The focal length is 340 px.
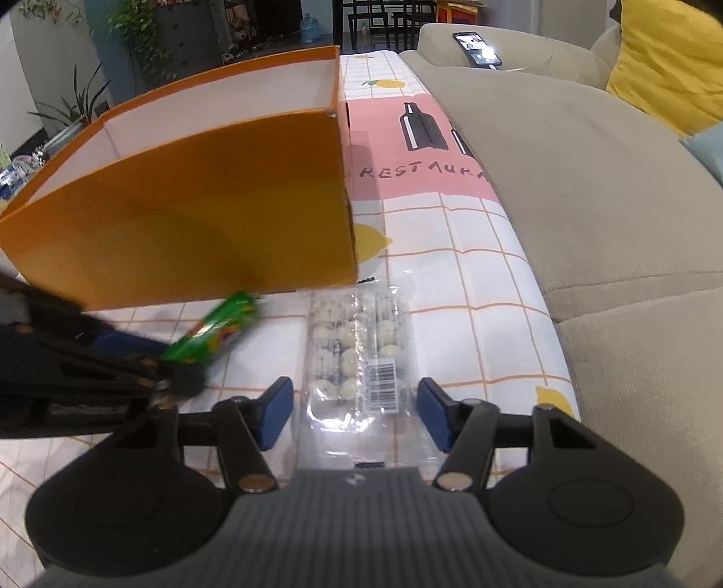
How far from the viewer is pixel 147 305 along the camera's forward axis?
222mm

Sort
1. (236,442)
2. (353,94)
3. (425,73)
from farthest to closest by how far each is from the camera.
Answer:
(425,73), (353,94), (236,442)

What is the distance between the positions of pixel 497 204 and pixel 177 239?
25.2 centimetres

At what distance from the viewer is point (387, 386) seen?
16.3cm

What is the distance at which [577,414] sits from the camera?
0.509ft

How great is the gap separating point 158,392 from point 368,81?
0.602m

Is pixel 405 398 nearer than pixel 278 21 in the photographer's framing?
Yes

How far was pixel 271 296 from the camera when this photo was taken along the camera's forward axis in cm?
21.6

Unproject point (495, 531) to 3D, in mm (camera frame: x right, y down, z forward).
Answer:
(22, 37, 43)

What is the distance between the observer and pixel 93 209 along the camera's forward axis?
14.9 centimetres

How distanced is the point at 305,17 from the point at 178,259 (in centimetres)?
505.8

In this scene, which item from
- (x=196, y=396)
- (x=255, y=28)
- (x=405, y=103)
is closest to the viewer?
(x=196, y=396)

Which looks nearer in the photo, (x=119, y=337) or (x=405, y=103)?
(x=119, y=337)

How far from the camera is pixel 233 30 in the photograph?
11.305ft

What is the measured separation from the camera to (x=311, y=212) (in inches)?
6.64

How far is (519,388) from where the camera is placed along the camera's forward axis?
0.161 meters

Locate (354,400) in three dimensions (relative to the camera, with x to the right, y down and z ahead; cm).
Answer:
(-0.2, 4.7, 16.3)

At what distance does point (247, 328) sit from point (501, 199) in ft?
0.801

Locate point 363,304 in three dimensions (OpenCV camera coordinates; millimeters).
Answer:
(4, -1, 201)

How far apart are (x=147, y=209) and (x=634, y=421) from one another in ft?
1.031

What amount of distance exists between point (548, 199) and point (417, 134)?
0.534 ft

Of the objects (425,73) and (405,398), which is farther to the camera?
(425,73)

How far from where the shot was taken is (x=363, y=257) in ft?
0.761
